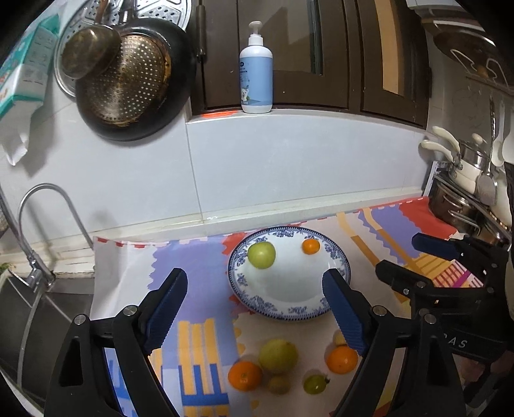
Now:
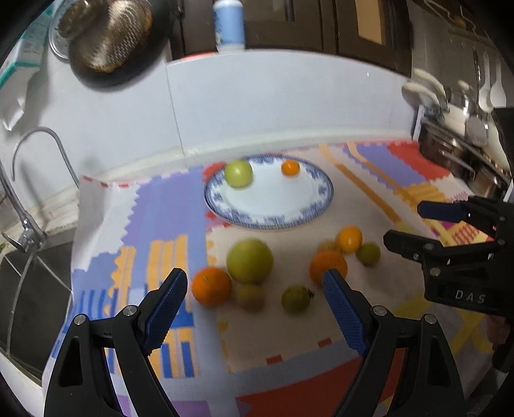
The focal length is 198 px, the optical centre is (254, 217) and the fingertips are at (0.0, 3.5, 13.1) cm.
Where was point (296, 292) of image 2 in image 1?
[316, 379]
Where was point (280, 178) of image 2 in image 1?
[301, 260]
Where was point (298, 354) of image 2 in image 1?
out of view
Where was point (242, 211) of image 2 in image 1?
[267, 299]
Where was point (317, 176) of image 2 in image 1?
[336, 256]
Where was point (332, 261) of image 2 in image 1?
[347, 357]
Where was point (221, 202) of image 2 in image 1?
[245, 286]
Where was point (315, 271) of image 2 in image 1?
[332, 363]
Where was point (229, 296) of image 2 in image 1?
[260, 383]
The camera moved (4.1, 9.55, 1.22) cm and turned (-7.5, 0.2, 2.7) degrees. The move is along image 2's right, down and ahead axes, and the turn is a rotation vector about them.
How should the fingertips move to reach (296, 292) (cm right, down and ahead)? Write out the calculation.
Match in image 1: (316, 379)
Lens distortion: too large to triangulate
Depth by eye ≈ 17.4 cm
Right of the camera ≈ 4.0 cm
Down from the camera ≈ 7.0 cm
From the fingertips = (right, down, depth) - fingertips = (4.0, 7.0, 17.4) - (0.0, 3.5, 13.1) = (4.0, 3.5, 4.3) cm
Would closing now pinch that exact spot? no
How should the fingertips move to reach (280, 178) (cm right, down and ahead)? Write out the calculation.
Match in image 1: (301, 260)
Lens distortion: small
With the camera's turn undone = (301, 260) rotated by (7.5, -0.2, -2.7) degrees = (301, 231)
Shift in y = 231 - 178 = 53 px
Pixels from centre = 231 - 217 = 14 px
Depth = (focal length × move down - pixels from centre × move ahead) / shift = (198 × 9.55 - 14 × 1.22) / 53 = (1890.9 - 17.08) / 53 = 1873.82 / 53 = 35.4 cm
Right of the camera ≈ 4.7 cm
Down from the camera ≈ -7.1 cm
From the fingertips = (right, down, depth) - fingertips = (4.7, -7.1, 35.4) - (0.0, 3.5, 13.1) = (4.7, -10.6, 22.3) cm
Would closing now pinch that exact spot? no
